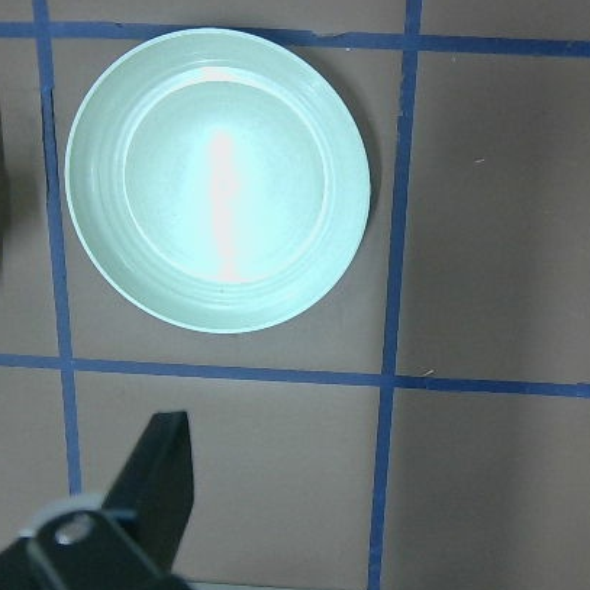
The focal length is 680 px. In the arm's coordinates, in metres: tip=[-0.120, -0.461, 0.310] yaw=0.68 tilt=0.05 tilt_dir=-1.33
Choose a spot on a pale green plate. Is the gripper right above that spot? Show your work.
Pale green plate: at (219, 165)
Where the gripper would land: (382, 199)
Error right in the image ≈ -0.108 m
Error up in the image ≈ 0.024 m
Image right, in the arm's axes = (cos(yaw), sin(yaw)) = (cos(0.68), sin(0.68)) = (0.778, 0.629)
Image up, in the arm's axes = (-sin(yaw), cos(yaw)) = (-0.629, 0.778)
Move = error right · image right + error up · image up = -0.108 · (0.778, 0.629) + 0.024 · (-0.629, 0.778) = (-0.099, -0.049) m
Goal = tip + move = (-0.120, -0.461) + (-0.099, -0.049) = (-0.219, -0.510) m
Length of the move = √((-0.099)² + (-0.049)²) = 0.110 m
Lined up (within 0.02 m)? 0.110 ≥ 0.02, so no
